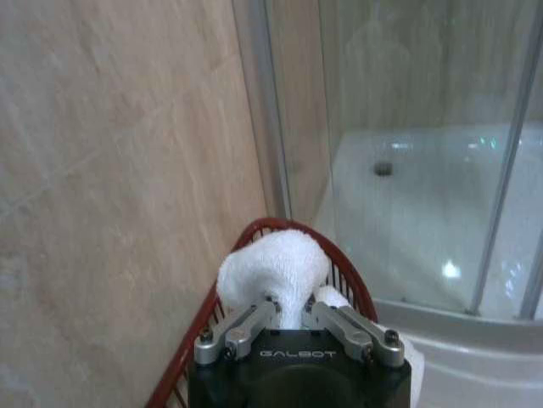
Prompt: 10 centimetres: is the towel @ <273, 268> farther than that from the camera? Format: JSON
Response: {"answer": true}

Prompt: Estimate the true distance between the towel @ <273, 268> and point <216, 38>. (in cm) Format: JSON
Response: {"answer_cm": 28.9}

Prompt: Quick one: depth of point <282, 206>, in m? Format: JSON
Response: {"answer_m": 0.527}

